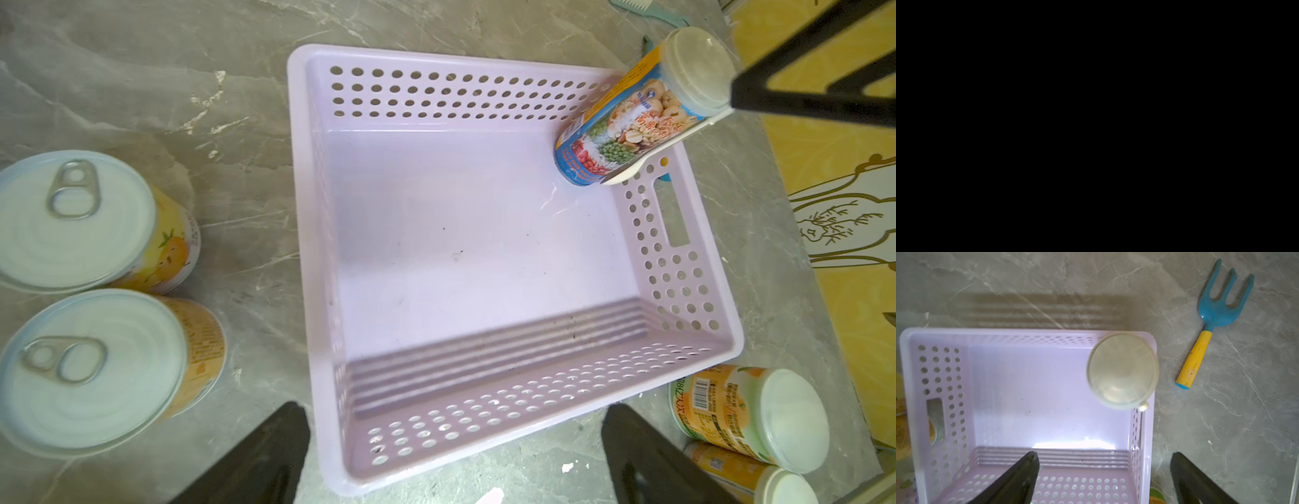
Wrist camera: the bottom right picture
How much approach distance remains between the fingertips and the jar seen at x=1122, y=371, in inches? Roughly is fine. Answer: Roughly 2in ahead of the tips.
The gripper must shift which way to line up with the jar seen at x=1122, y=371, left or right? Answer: Right for the jar seen at x=1122, y=371.
